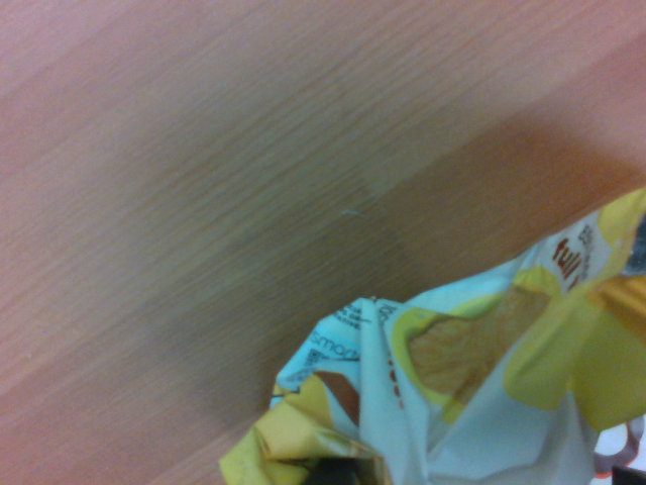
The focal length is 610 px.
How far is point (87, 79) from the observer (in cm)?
12.3

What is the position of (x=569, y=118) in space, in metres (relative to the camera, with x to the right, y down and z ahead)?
(0.053, -0.025, 0.132)

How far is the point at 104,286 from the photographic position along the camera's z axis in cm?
13.2

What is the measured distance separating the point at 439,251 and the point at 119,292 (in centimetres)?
7.0

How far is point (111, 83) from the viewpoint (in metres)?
0.123

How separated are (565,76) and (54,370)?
12.6 centimetres

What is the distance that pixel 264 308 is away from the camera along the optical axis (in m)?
0.136

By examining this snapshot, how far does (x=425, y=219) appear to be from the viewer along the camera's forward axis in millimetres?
134

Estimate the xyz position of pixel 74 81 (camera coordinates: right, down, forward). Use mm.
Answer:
(-50, -31, 123)

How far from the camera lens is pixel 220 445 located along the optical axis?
0.141m

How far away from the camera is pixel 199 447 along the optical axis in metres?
0.141

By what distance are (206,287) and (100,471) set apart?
50mm

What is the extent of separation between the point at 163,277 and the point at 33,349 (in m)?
0.032

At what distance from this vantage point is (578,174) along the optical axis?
0.135 meters

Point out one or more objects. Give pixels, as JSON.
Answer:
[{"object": "chip bag", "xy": [474, 394]}]
